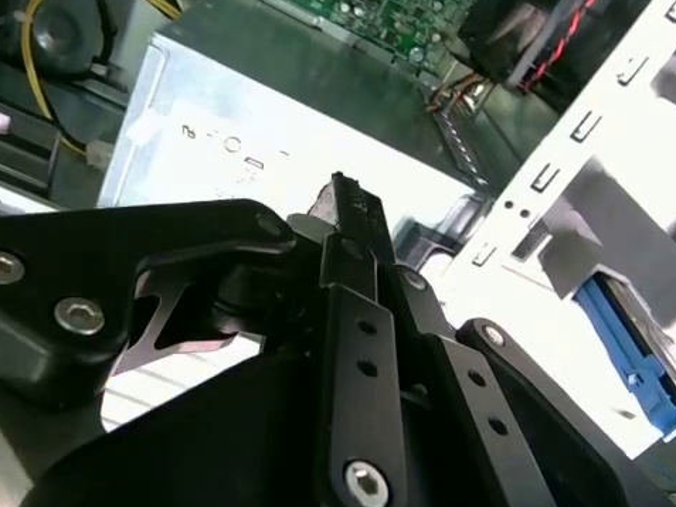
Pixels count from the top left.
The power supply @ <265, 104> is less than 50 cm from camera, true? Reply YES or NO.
YES
